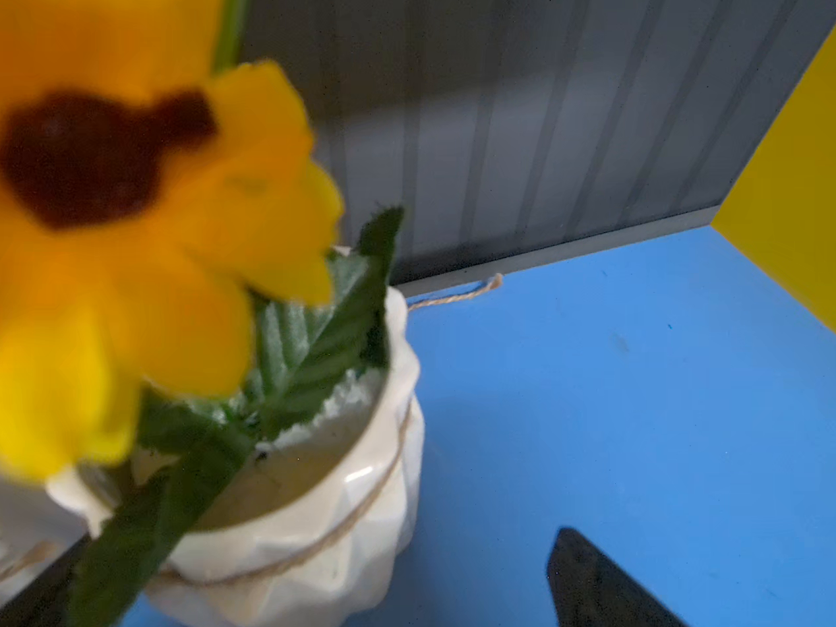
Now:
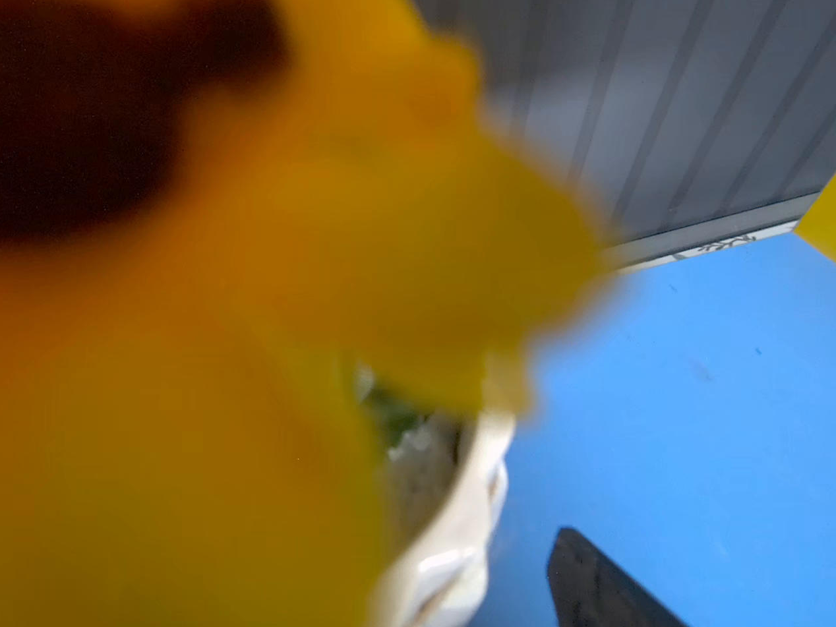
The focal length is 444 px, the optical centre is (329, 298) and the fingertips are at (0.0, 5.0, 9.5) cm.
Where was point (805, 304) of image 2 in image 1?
[715, 289]
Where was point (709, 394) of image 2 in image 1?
[628, 363]
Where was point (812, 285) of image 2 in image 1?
[723, 272]
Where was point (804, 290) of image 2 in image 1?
[716, 276]
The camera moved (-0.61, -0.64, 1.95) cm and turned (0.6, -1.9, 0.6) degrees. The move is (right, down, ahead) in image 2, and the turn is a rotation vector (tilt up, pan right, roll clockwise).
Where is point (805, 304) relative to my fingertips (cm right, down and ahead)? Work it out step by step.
Same point in image 1: (715, 289)
Lens distortion: small
Corrected for the turn = (715, 289) rotated by (-0.6, 1.9, -0.6) degrees = (741, 289)
Disparity in x = 741 - 805 = -64 px
Pixels from centre = 741 - 329 = 412 px
Depth = (focal length × move right - pixels from centre × move ahead) / disparity = (444 × (-0.61) - 412 × 1.95) / (-64) = (-270.84 - 803.4) / (-64) = -1074.24 / (-64) = 16.8 cm
Right of the camera = (x - centre x) × depth / focal length = (805 - 329) × 16.8 / 444 = 18.0 cm
Down from the camera = (y - centre y) × depth / focal length = (304 - 298) × 16.8 / 444 = 0.2 cm
From the fingertips = (right, down, depth) - fingertips = (18.0, 0.2, 16.8) - (0.0, 5.0, 9.5) = (18.0, -4.8, 7.3) cm
Between the fingers? no
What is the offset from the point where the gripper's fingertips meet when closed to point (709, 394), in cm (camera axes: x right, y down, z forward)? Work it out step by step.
Same point in image 1: (628, 363)
Lens distortion: small
Corrected for the turn = (628, 363) rotated by (-0.6, 1.9, -0.6) degrees = (651, 366)
Disparity in x = 651 - 709 = -58 px
Pixels from centre = 651 - 329 = 322 px
Depth = (focal length × move right - pixels from centre × move ahead) / disparity = (444 × (-0.61) - 322 × 1.95) / (-58) = (-270.84 - 627.9) / (-58) = -898.74 / (-58) = 15.5 cm
Right of the camera ≈ 13.3 cm
Down from the camera ≈ 3.1 cm
From the fingertips = (right, down, depth) - fingertips = (13.3, 3.1, 15.5) - (0.0, 5.0, 9.5) = (13.3, -1.9, 6.0) cm
Between the fingers? no
